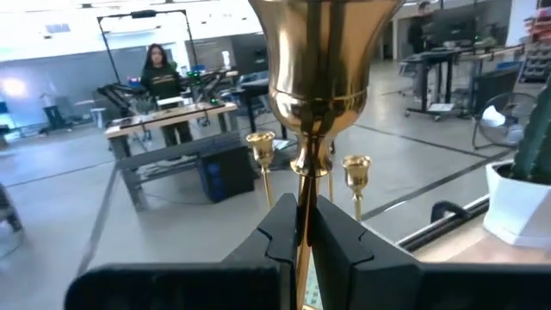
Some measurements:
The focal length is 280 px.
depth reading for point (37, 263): 7 feet
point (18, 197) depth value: 11 feet
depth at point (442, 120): 13 feet
